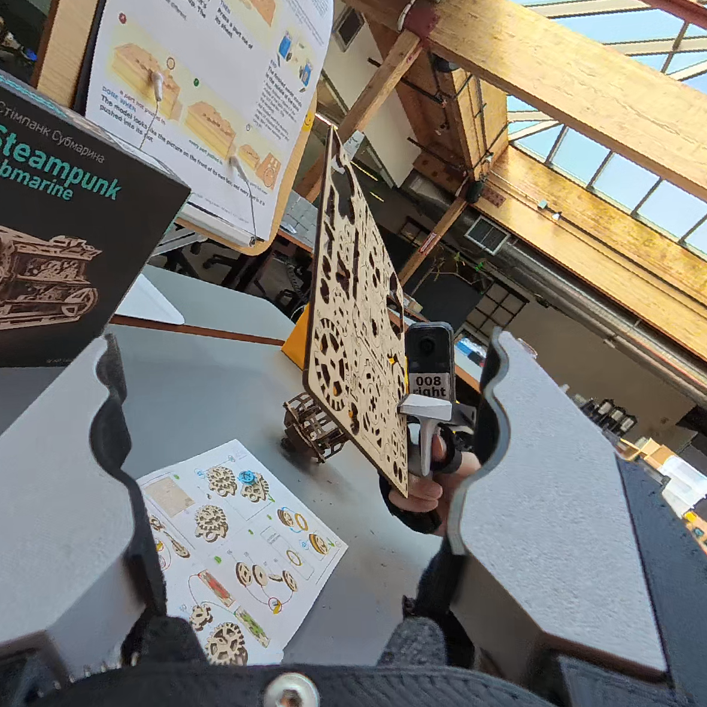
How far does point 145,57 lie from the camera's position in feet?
1.259

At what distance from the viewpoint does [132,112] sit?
1.255 feet

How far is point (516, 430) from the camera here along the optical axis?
9.5cm

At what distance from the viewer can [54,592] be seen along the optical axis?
60 millimetres

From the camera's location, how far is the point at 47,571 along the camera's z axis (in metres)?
0.062

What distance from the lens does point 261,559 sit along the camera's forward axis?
1.070 ft

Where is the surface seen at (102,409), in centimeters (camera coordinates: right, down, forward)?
(-5.2, 1.2, 9.3)

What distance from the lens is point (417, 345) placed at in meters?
0.482

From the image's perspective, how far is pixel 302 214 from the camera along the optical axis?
140.22 inches

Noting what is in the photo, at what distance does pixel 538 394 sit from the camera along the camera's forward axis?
0.346 feet

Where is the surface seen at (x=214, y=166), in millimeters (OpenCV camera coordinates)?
(-147, -192, 489)
